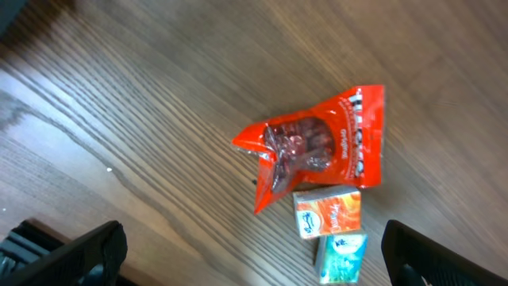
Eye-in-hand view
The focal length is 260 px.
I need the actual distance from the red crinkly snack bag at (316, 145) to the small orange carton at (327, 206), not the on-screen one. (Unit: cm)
8.2
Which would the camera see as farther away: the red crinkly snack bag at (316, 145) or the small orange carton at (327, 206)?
small orange carton
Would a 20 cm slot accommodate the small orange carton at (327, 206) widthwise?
Yes.
